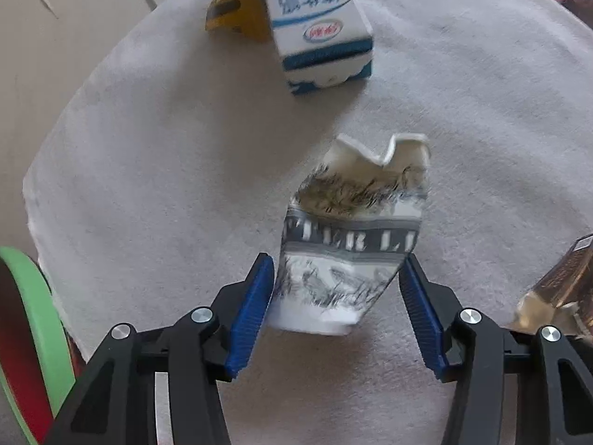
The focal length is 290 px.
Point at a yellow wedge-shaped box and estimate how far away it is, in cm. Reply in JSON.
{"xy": [238, 10], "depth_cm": 16.2}
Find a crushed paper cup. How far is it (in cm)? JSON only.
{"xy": [350, 244], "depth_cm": 10.6}
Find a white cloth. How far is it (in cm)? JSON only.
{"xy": [499, 99], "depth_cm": 16.4}
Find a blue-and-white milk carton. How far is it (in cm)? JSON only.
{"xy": [317, 24], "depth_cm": 13.9}
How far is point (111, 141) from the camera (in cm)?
17.2
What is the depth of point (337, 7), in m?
0.14
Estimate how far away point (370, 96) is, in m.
0.17
